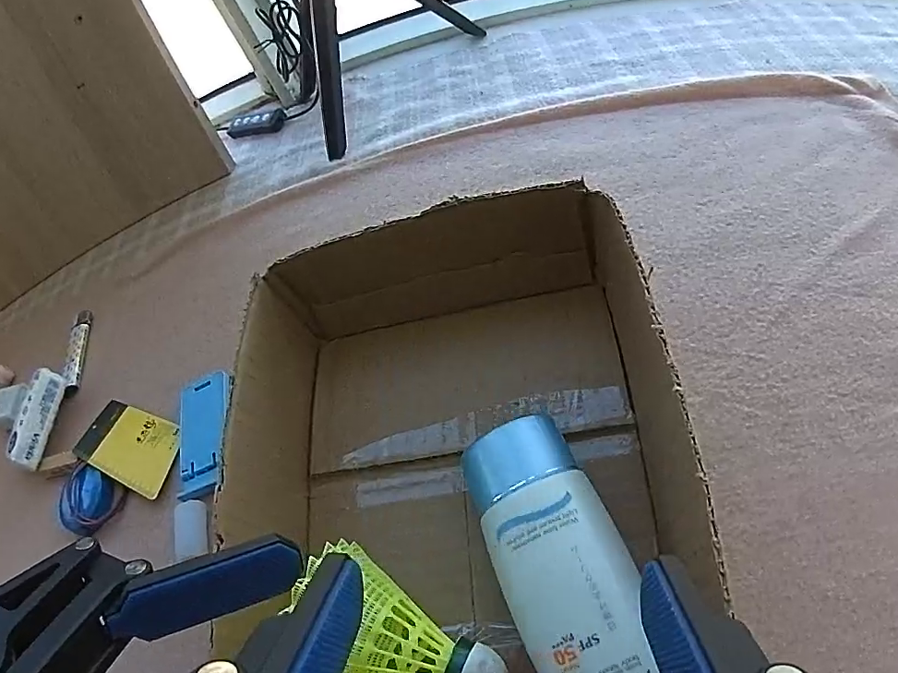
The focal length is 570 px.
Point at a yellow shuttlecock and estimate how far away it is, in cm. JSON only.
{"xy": [401, 650], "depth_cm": 18.6}
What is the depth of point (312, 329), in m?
0.291
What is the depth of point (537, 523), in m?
0.201
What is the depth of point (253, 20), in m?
0.376
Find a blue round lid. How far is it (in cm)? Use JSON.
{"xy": [524, 450], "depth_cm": 21.7}
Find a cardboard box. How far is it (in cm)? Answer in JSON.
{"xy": [386, 346], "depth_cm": 28.9}
